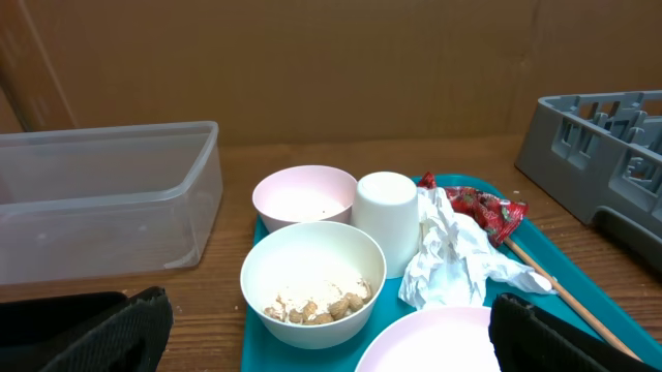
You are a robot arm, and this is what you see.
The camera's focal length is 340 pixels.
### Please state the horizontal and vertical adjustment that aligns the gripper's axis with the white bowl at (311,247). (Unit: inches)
Left 0.8 inches, down 4.8 inches.

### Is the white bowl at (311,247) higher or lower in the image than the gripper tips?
Higher.

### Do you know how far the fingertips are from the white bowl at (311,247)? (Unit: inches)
About 9.1 inches.

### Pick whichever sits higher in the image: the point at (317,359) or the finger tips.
The finger tips.

